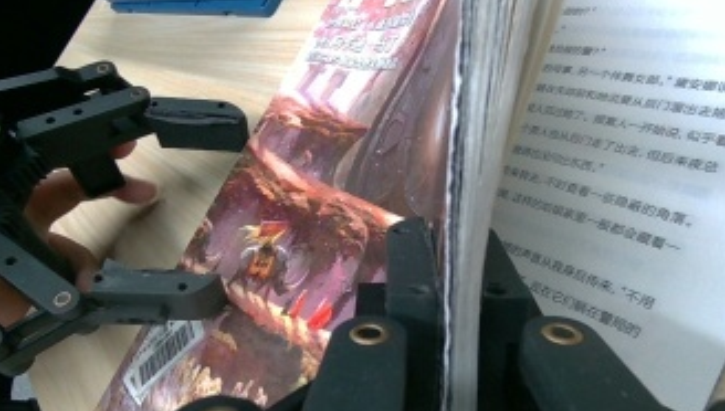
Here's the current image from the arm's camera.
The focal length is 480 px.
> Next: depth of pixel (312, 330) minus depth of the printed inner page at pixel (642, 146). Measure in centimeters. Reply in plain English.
From the camera, pixel (312, 330) is more distant than the printed inner page at pixel (642, 146) by 2.8 cm.
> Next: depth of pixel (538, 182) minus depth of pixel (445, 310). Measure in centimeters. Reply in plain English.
From the camera, pixel (538, 182) is more distant than pixel (445, 310) by 5.6 cm.
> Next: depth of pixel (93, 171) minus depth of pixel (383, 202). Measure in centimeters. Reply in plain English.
From the camera, pixel (93, 171) is more distant than pixel (383, 202) by 7.3 cm.
